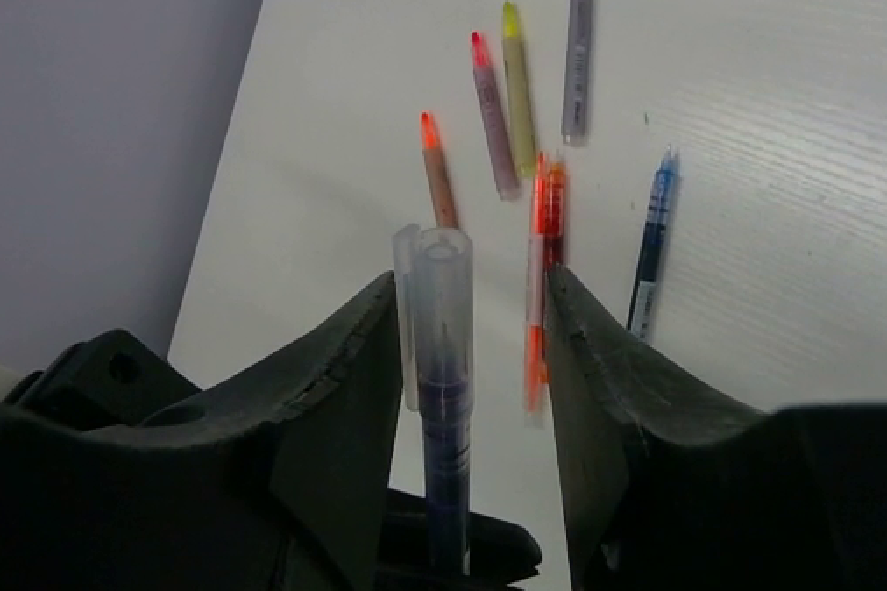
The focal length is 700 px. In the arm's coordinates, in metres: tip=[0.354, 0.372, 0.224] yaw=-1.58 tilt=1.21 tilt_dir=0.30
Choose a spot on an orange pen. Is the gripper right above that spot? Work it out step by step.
Orange pen: pixel (533, 348)
Spot straight below the gripper: (773, 316)
Gap right in the image ≈ -0.125 m
Gap up in the image ≈ -0.010 m
Image right, in the arm's axes = (cos(yaw), sin(yaw)) = (cos(-1.58), sin(-1.58)) = (-0.009, -1.000)
Image up, in the arm's axes = (-sin(yaw), cos(yaw)) = (1.000, -0.009)
Move = gap right * image right + gap up * image up = -0.125 * (-0.009, -1.000) + (-0.010) * (1.000, -0.009) = (-0.009, 0.125) m
New position = tip + move = (0.354, 0.372) + (-0.009, 0.125) = (0.345, 0.497) m
Distance to move = sqrt((-0.009)^2 + 0.125^2) = 0.125 m
Lined up (within 0.02 m)? 0.125 >= 0.02, so no
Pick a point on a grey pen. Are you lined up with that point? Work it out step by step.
Grey pen: pixel (575, 95)
Spot straight below the gripper: (773, 316)
Gap right in the image ≈ -0.084 m
Gap up in the image ≈ 0.116 m
Image right, in the arm's axes = (cos(yaw), sin(yaw)) = (cos(-1.58), sin(-1.58)) = (-0.009, -1.000)
Image up, in the arm's axes = (-sin(yaw), cos(yaw)) = (1.000, -0.009)
Move = gap right * image right + gap up * image up = -0.084 * (-0.009, -1.000) + 0.116 * (1.000, -0.009) = (0.117, 0.083) m
New position = tip + move = (0.354, 0.372) + (0.117, 0.083) = (0.471, 0.455) m
Distance to move = sqrt(0.117^2 + 0.083^2) = 0.143 m
Lined up (within 0.02 m)? 0.143 >= 0.02, so no
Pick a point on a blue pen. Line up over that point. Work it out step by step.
Blue pen: pixel (642, 304)
Spot straight below the gripper: (773, 316)
Gap right in the image ≈ -0.057 m
Gap up in the image ≈ 0.008 m
Image right, in the arm's axes = (cos(yaw), sin(yaw)) = (cos(-1.58), sin(-1.58)) = (-0.009, -1.000)
Image up, in the arm's axes = (-sin(yaw), cos(yaw)) = (1.000, -0.009)
Move = gap right * image right + gap up * image up = -0.057 * (-0.009, -1.000) + 0.008 * (1.000, -0.009) = (0.009, 0.057) m
New position = tip + move = (0.354, 0.372) + (0.009, 0.057) = (0.363, 0.429) m
Distance to move = sqrt(0.009^2 + 0.057^2) = 0.058 m
Lined up already (within 0.02 m)? 0.058 >= 0.02, so no
